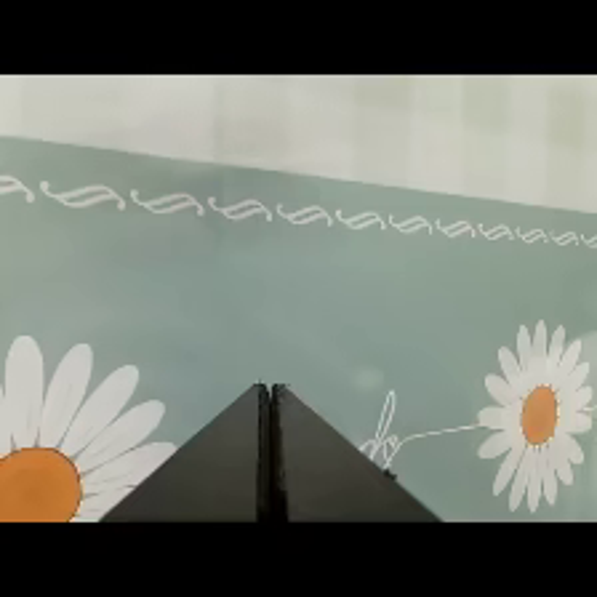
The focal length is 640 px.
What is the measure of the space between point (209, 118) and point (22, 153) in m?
0.08

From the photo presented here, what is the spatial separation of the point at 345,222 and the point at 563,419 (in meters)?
0.23

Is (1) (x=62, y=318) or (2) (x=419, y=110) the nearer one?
(1) (x=62, y=318)

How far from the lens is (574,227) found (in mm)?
425

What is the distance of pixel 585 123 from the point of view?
42.5 centimetres

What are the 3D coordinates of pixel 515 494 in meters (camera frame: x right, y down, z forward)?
(0.149, 0.117, 0.401)

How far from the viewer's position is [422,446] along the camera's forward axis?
13.92 inches

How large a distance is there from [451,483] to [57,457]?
226mm

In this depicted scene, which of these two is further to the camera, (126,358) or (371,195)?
(371,195)

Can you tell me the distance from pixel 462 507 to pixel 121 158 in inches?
10.72

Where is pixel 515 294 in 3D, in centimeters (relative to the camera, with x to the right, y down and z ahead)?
(14.6, -0.9, 39.4)

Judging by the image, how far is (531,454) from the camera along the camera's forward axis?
40.9 centimetres

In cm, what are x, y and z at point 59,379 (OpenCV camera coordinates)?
(-8.3, 2.7, 24.4)

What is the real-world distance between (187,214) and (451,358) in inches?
7.05

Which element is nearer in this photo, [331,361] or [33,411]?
[33,411]

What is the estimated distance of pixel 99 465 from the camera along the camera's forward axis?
0.25 metres

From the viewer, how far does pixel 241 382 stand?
28.8 centimetres

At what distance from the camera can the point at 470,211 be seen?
36.8 centimetres

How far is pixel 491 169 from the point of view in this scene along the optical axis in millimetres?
377

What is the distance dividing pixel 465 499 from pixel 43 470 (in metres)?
0.24

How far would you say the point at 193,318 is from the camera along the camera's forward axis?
27.4cm
